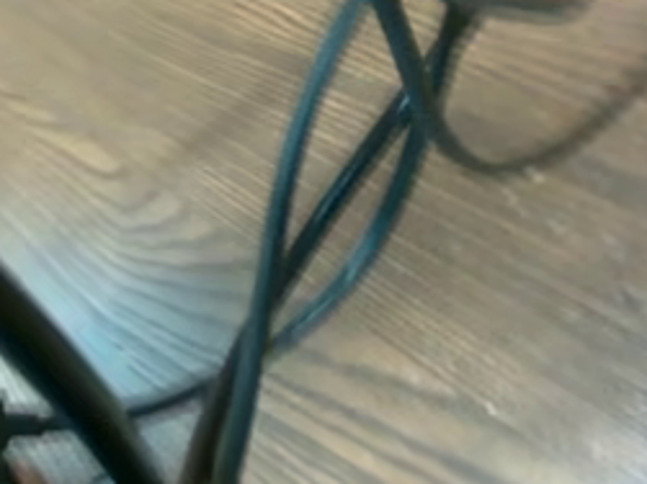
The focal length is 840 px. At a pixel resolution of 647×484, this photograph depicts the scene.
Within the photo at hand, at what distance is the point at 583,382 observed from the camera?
10.88 inches

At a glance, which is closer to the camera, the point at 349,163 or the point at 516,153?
the point at 516,153

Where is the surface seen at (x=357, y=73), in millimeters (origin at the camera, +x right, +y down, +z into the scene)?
(13, -72, 362)

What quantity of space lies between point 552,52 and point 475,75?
1.17 inches

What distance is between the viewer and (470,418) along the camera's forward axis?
0.300 meters

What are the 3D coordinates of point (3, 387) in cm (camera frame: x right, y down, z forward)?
(-20.6, 9.5, 51.8)

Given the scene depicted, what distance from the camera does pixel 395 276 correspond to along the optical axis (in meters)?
0.330

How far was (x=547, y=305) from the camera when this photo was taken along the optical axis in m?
0.289

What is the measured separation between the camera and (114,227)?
18.29 inches

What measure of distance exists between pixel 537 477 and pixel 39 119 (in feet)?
1.333

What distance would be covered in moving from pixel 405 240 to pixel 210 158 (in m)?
0.131

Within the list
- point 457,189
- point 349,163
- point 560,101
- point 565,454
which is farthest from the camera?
point 349,163

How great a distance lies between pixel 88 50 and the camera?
0.519 m

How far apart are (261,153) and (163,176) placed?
73mm

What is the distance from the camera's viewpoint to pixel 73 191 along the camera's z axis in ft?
1.642

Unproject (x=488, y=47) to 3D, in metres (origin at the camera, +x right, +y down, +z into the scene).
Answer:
(0.059, -0.072, 0.321)

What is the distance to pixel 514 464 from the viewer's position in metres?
0.287

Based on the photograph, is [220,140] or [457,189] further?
[220,140]

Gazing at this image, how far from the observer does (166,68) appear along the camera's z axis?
45.6 cm

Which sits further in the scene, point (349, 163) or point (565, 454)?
point (349, 163)

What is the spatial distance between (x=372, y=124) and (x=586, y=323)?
0.393ft

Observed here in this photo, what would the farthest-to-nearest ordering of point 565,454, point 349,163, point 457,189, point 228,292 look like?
point 228,292 > point 349,163 > point 457,189 > point 565,454

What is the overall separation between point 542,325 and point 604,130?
0.066 metres
